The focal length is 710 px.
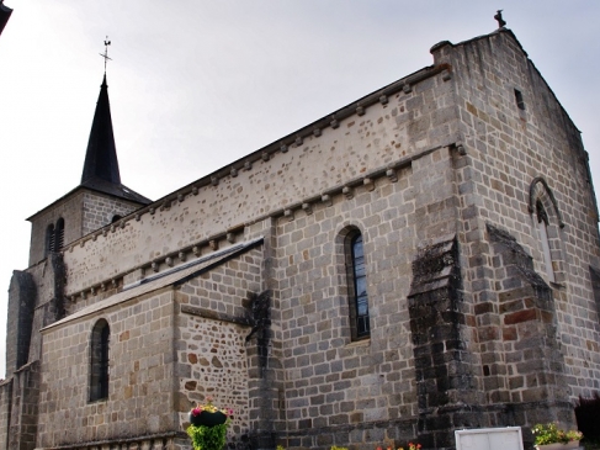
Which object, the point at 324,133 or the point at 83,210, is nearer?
the point at 324,133

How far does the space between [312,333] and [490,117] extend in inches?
236

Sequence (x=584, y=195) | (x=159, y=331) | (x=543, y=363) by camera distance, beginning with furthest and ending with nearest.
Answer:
(x=584, y=195) → (x=159, y=331) → (x=543, y=363)

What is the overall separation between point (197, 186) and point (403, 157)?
277 inches

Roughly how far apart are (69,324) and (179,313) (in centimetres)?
440

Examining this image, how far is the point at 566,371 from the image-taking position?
1426 centimetres

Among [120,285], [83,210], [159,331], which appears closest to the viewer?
[159,331]

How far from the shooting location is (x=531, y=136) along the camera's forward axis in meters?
16.6

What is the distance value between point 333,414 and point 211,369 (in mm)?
2690

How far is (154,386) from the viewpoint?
14.3 m

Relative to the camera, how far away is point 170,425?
44.6 feet

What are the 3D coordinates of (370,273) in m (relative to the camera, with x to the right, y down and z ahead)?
(1.45, 1.00, 14.92)

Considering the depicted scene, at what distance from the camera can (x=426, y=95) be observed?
14791 mm

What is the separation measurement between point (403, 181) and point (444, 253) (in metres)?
2.06

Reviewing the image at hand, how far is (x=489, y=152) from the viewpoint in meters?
14.8

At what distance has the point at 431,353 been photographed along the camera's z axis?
41.8 ft

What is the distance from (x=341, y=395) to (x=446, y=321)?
314 cm

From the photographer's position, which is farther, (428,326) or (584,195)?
(584,195)

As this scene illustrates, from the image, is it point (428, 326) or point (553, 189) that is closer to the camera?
point (428, 326)

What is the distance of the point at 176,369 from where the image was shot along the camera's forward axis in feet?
46.1

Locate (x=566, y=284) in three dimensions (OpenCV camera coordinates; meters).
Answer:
(5.69, 1.27, 15.65)

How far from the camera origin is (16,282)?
25257 millimetres

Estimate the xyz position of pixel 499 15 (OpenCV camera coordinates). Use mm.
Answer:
(4726, -4977, 17240)
